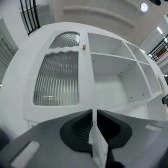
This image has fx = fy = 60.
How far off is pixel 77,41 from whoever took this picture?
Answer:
11.9 in
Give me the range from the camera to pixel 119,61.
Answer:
13.1 in
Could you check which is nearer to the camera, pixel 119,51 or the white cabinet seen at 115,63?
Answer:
The white cabinet seen at 115,63
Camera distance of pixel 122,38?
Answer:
37.8 in
